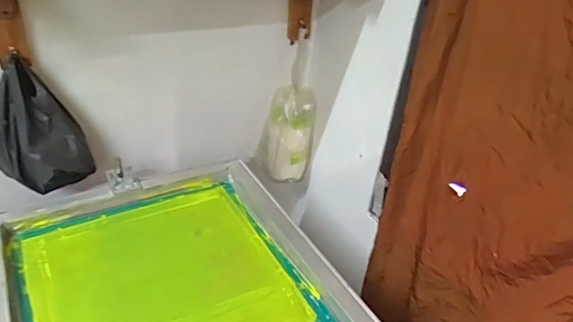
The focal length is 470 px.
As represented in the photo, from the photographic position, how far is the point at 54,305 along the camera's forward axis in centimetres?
65.6

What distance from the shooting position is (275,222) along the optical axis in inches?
31.56

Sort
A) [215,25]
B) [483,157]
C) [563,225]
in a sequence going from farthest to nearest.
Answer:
[215,25] → [483,157] → [563,225]

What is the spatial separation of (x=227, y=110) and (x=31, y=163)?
17.07 inches

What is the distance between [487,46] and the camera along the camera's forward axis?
26.44 inches

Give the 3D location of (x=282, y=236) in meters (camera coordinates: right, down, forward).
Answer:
(-0.006, 0.125, 0.783)

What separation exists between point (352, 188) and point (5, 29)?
71.4cm

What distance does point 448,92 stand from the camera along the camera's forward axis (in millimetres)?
742

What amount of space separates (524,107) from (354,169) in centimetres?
42.0

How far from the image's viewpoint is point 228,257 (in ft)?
2.475

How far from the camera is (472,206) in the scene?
75.7 cm

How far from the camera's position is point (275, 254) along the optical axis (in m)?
0.766

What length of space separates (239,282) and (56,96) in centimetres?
48.3

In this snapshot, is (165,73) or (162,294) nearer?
(162,294)

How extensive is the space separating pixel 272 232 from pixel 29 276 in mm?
376

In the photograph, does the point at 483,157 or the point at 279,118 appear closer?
the point at 483,157

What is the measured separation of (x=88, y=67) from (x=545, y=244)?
82.0cm

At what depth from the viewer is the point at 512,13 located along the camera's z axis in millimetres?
626

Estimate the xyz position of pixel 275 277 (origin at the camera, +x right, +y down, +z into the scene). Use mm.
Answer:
(-18, 180, 723)

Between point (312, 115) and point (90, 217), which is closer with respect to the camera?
point (90, 217)

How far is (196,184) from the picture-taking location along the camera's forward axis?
0.908m

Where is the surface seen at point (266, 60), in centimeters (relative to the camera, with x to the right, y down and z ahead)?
(-4.5, -22.8, 105.6)

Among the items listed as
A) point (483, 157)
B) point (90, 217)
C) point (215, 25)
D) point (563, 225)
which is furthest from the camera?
point (215, 25)
